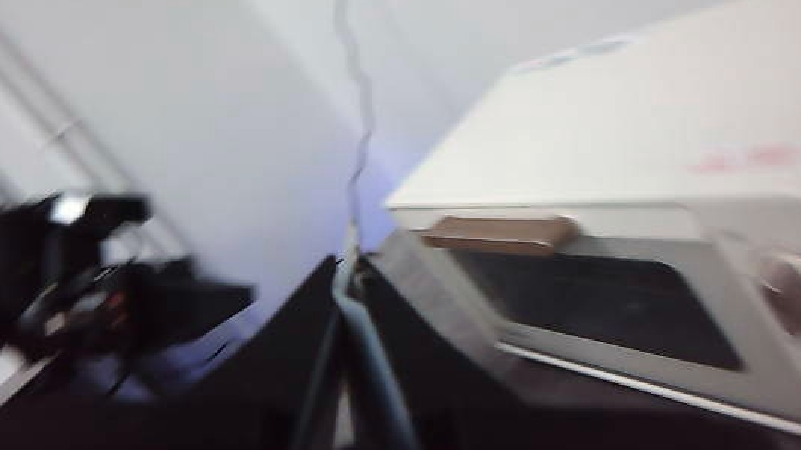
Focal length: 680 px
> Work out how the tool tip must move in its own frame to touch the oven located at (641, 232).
Right by 0.152m, down by 0.101m, forward by 0.198m.
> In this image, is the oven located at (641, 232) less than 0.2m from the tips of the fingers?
No.
